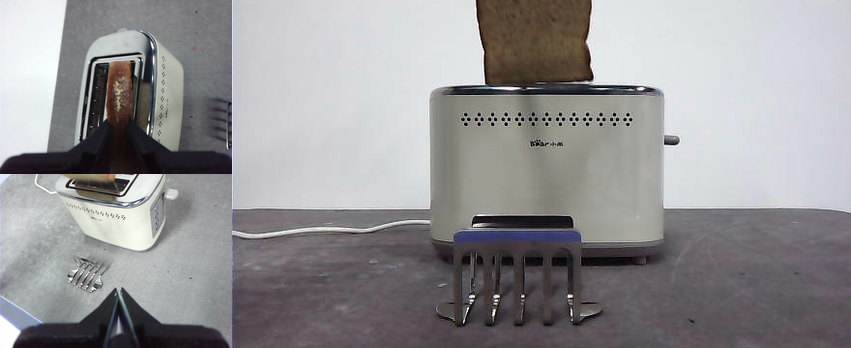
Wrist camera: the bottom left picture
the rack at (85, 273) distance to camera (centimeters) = 46.2
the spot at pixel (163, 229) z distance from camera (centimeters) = 47.8
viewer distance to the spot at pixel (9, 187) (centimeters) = 81.0
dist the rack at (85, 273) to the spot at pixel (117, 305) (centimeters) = 36.9
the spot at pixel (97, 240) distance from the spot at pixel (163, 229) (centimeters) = 20.2
